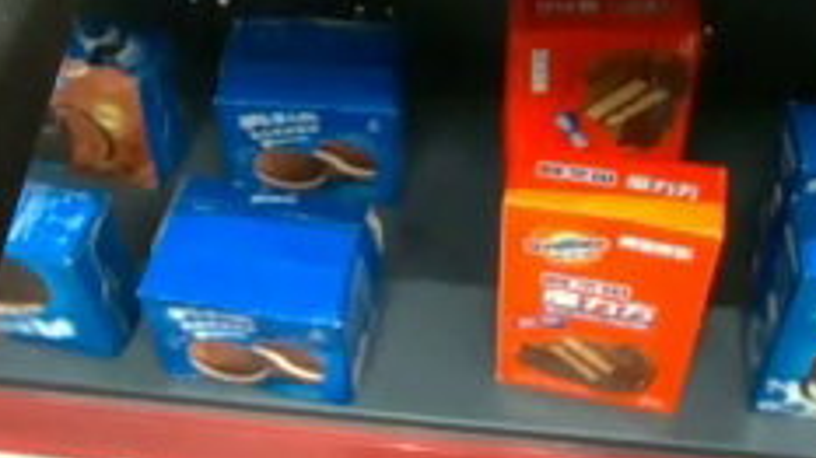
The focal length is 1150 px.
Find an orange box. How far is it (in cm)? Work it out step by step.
Position in the image: (611, 232)
Endpoints: (501, 271), (710, 290)
Size in the image = sqrt((710 - 501)^2 + (290 - 271)^2) = 210 px
Real size: about 11.5 cm
Distance = focal length * real size / size in the image = 1150 * 11.5 / 210 = 63.0 cm
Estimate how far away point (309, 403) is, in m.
0.680
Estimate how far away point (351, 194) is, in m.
0.766
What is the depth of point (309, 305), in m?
0.641
